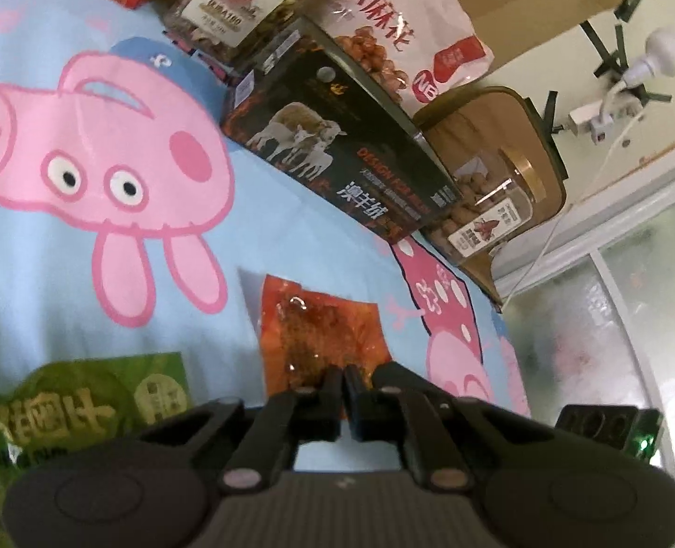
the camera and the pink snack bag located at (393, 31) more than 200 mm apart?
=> yes
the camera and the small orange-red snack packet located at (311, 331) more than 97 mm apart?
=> yes
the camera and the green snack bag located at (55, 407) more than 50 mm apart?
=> yes
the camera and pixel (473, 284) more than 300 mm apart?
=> yes
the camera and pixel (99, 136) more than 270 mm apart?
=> no
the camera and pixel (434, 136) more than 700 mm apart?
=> no
